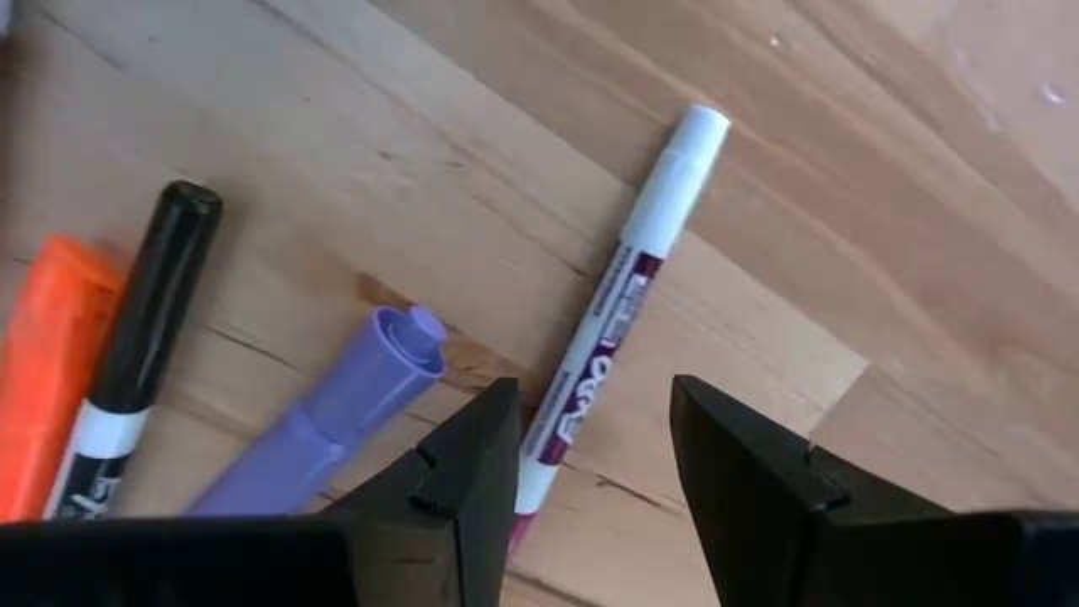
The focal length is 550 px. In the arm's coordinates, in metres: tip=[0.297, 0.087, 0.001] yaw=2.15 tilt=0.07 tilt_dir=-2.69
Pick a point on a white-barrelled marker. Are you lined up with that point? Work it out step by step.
White-barrelled marker: at (611, 324)
Going straight down, the gripper lands at: (595, 397)
Offset right in the picture ~ 0.003 m
Offset up in the picture ~ 0.015 m
Picture right, in the arm's axes = (cos(yaw), sin(yaw)) = (cos(2.15), sin(2.15)) = (-0.547, 0.837)
Picture up, in the arm's axes = (-sin(yaw), cos(yaw)) = (-0.837, -0.547)
Move = offset right * picture right + offset up * picture up = 0.003 * (-0.547, 0.837) + 0.015 * (-0.837, -0.547) = (-0.014, -0.006) m
Goal = tip + move = (0.297, 0.087) + (-0.014, -0.006) = (0.283, 0.081) m
Distance to move = sqrt((-0.014)**2 + (-0.006)**2) = 0.015 m
Lined up (within 0.02 m)? 0.015 < 0.02, so yes
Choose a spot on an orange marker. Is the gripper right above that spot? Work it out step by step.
Orange marker: at (36, 365)
Going straight down, the gripper lands at: (595, 397)
Offset right in the picture ~ -0.107 m
Offset up in the picture ~ 0.008 m
Picture right, in the arm's axes = (cos(yaw), sin(yaw)) = (cos(2.15), sin(2.15)) = (-0.547, 0.837)
Picture up, in the arm's axes = (-sin(yaw), cos(yaw)) = (-0.837, -0.547)
Move = offset right * picture right + offset up * picture up = -0.107 * (-0.547, 0.837) + 0.008 * (-0.837, -0.547) = (0.052, -0.094) m
Goal = tip + move = (0.297, 0.087) + (0.052, -0.094) = (0.349, -0.007) m
Distance to move = sqrt(0.052**2 + (-0.094)**2) = 0.107 m
Lined up (within 0.02 m)? 0.107 >= 0.02, so no
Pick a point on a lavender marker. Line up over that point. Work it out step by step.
Lavender marker: at (331, 418)
Going straight down, the gripper lands at: (595, 397)
Offset right in the picture ~ -0.050 m
Offset up in the picture ~ -0.002 m
Picture right, in the arm's axes = (cos(yaw), sin(yaw)) = (cos(2.15), sin(2.15)) = (-0.547, 0.837)
Picture up, in the arm's axes = (-sin(yaw), cos(yaw)) = (-0.837, -0.547)
Move = offset right * picture right + offset up * picture up = -0.050 * (-0.547, 0.837) + (-0.002) * (-0.837, -0.547) = (0.029, -0.041) m
Goal = tip + move = (0.297, 0.087) + (0.029, -0.041) = (0.326, 0.046) m
Distance to move = sqrt(0.029**2 + (-0.041)**2) = 0.050 m
Lined up already (within 0.02 m)? 0.050 >= 0.02, so no
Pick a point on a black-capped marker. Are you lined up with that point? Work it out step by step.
Black-capped marker: at (145, 329)
Going straight down, the gripper lands at: (595, 397)
Offset right in the picture ~ -0.086 m
Offset up in the picture ~ 0.015 m
Picture right, in the arm's axes = (cos(yaw), sin(yaw)) = (cos(2.15), sin(2.15)) = (-0.547, 0.837)
Picture up, in the arm's axes = (-sin(yaw), cos(yaw)) = (-0.837, -0.547)
Move = offset right * picture right + offset up * picture up = -0.086 * (-0.547, 0.837) + 0.015 * (-0.837, -0.547) = (0.034, -0.080) m
Goal = tip + move = (0.297, 0.087) + (0.034, -0.080) = (0.331, 0.007) m
Distance to move = sqrt(0.034**2 + (-0.080)**2) = 0.087 m
Lined up (within 0.02 m)? 0.087 >= 0.02, so no
